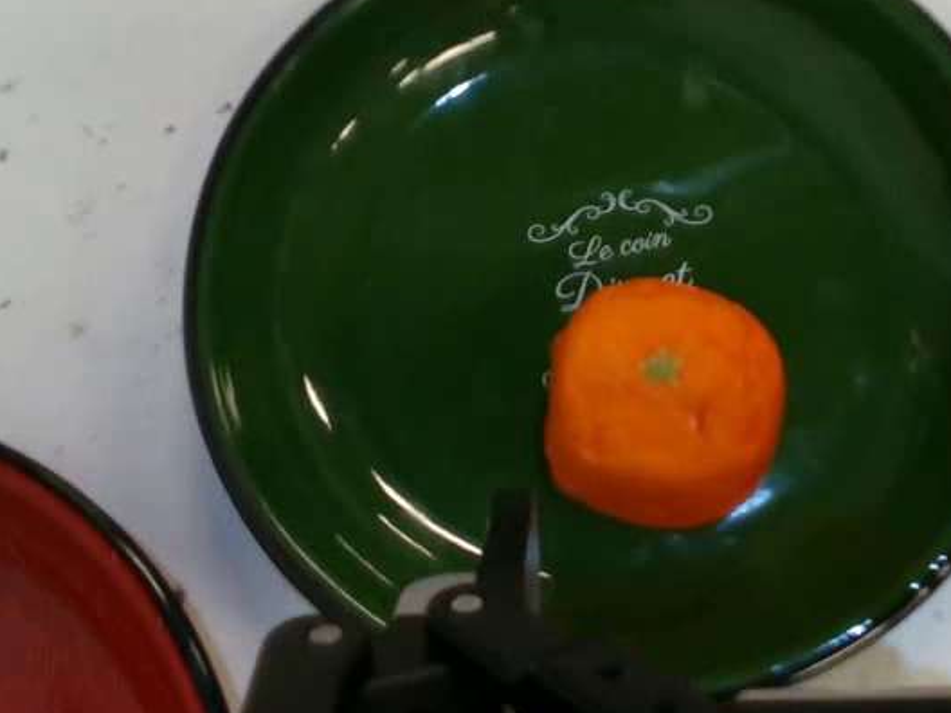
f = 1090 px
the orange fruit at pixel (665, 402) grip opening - 56 mm
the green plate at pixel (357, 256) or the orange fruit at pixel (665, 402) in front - the orange fruit
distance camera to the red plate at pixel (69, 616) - 278 mm
